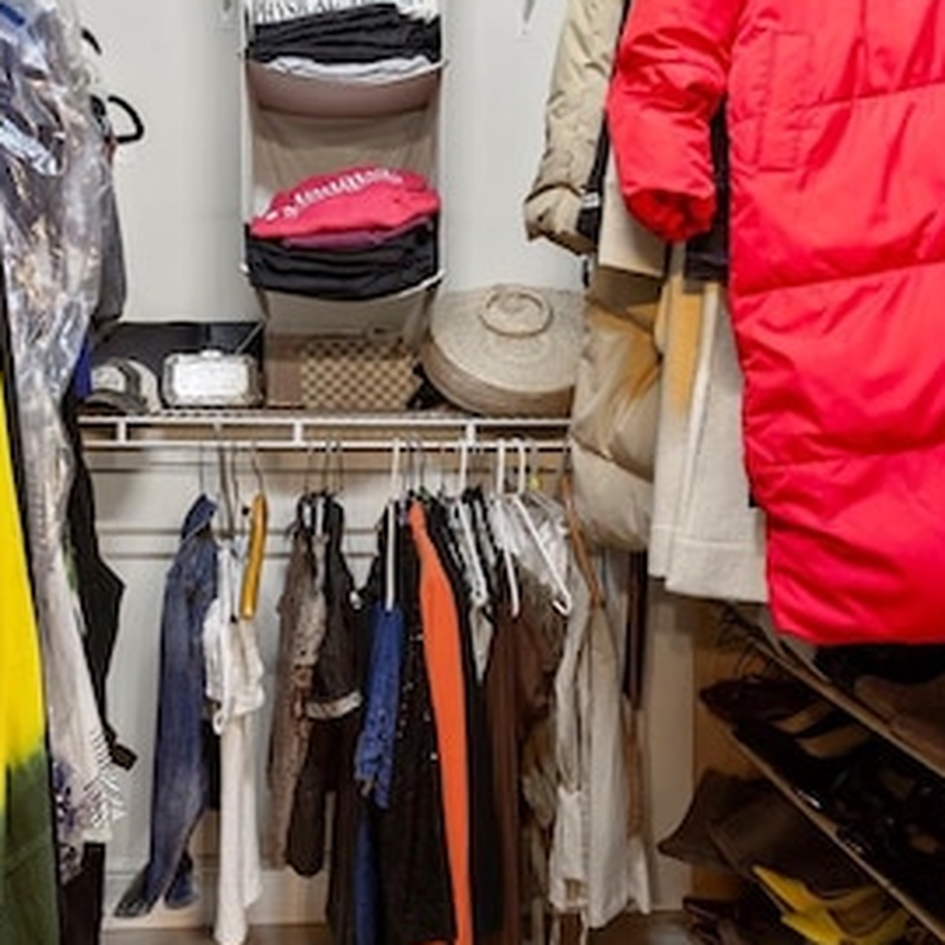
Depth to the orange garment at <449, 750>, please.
About 1.81 meters.
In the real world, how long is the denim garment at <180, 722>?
It comes to about 0.66 meters.
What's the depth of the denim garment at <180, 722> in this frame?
Estimated at 1.92 meters.
